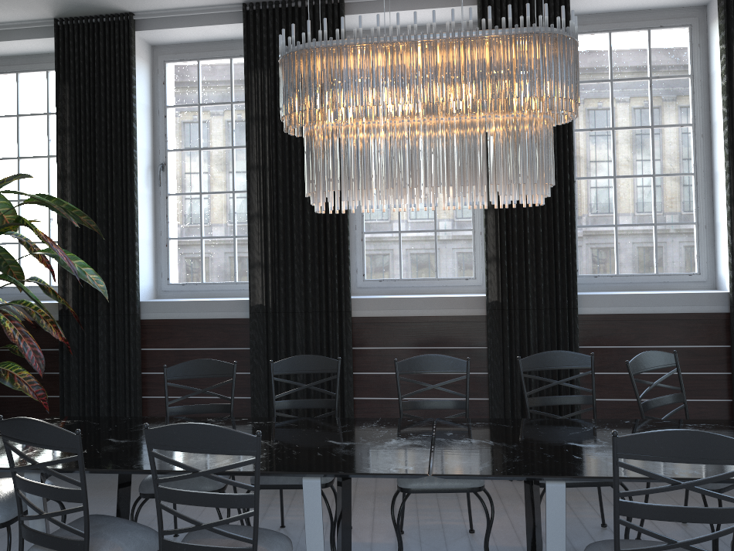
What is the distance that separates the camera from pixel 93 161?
4938mm

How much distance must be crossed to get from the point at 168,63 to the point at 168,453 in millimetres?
3513

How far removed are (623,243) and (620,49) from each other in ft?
4.54

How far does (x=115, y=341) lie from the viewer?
16.3ft

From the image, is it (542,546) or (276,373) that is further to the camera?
(276,373)

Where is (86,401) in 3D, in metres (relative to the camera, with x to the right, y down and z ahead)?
(-2.03, 0.91, 4.97)

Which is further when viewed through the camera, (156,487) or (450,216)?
(450,216)

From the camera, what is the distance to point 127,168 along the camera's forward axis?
4.93 metres

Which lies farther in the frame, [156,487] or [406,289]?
[406,289]

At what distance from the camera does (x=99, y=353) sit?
4933mm

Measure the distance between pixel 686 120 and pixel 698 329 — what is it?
1479 mm

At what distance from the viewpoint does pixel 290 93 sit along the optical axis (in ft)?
9.21

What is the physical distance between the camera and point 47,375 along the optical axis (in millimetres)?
5117

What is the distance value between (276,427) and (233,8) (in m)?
3.06

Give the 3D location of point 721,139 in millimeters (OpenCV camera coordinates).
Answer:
(2372, -911, 4563)

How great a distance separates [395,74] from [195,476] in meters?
1.67

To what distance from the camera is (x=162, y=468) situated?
8.63 ft

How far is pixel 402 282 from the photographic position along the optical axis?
5.06 m

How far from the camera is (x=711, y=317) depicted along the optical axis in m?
4.45

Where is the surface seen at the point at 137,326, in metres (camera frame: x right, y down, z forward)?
(-1.65, 0.37, 4.93)

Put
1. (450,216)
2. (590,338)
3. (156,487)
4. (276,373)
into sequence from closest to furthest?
(156,487) → (276,373) → (590,338) → (450,216)

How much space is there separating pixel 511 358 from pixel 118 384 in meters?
2.78

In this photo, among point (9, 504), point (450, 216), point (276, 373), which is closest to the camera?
point (9, 504)
